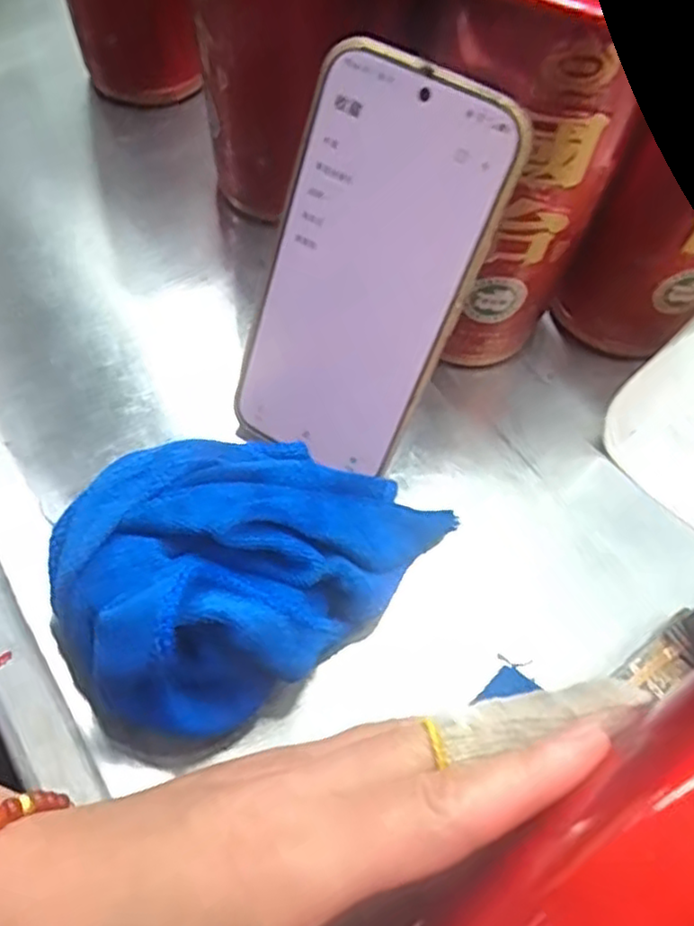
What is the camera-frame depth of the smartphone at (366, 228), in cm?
26.3
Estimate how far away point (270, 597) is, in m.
0.237
